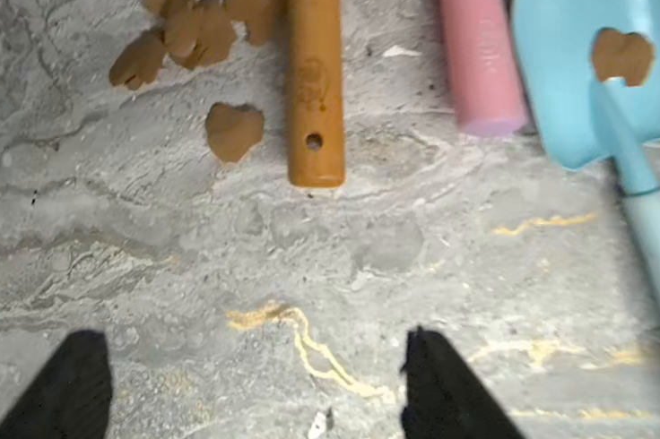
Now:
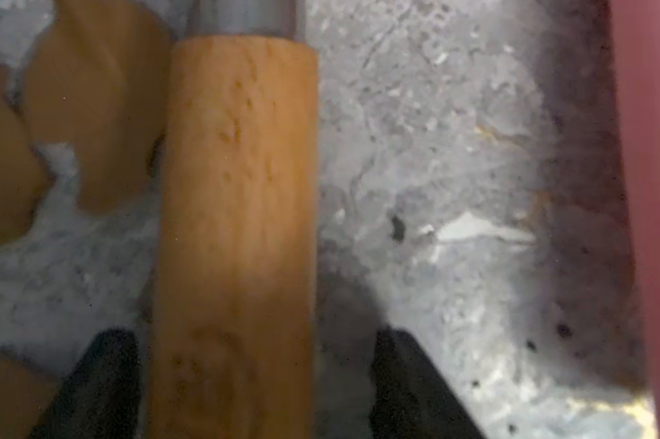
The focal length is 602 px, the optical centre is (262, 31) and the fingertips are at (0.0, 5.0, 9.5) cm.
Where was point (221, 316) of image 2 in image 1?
[315, 54]
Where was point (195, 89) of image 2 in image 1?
out of view
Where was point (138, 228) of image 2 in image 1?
[270, 55]
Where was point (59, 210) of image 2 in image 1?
[238, 49]
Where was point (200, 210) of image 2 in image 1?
[305, 26]
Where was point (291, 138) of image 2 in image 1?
[334, 5]
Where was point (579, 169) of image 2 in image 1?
[435, 28]
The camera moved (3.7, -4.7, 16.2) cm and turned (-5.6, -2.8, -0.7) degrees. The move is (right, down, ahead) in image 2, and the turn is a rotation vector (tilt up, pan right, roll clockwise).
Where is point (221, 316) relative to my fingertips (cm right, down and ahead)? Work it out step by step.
In image 1: (315, 54)
Lens distortion: small
With the camera's turn undone = (315, 54) rotated by (5.6, 2.8, 0.7) degrees = (345, -4)
Disparity in y = -4 - 316 = -320 px
Pixels from centre = -4 - 31 = -35 px
Depth = (focal length × move down - pixels from centre × move ahead) / disparity = (602 × (-4.7) - (-35) × 16.2) / (-320) = (-2829.4 - (-567)) / (-320) = -2262.4 / (-320) = 7.1 cm
Right of the camera ≈ -0.5 cm
Down from the camera ≈ 3.1 cm
Offset = (right, down, depth) - fingertips = (-0.5, 3.1, 7.1) - (0.0, 5.0, 9.5) = (-0.5, -1.9, -2.4) cm
Would closing now pinch that exact spot? no
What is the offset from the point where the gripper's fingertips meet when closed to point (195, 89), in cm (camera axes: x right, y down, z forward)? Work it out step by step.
In image 1: out of view, so can't triangulate
Depth by eye ≈ 8.3 cm
Right of the camera = (x - centre x) × depth / focal length = (195 - 262) × 8.3 / 602 = -0.9 cm
Down from the camera = (y - centre y) × depth / focal length = (89 - 31) × 8.3 / 602 = 0.8 cm
Offset = (right, down, depth) - fingertips = (-0.9, 0.8, 8.3) - (0.0, 5.0, 9.5) = (-0.9, -4.2, -1.2) cm
Would closing now pinch that exact spot? no
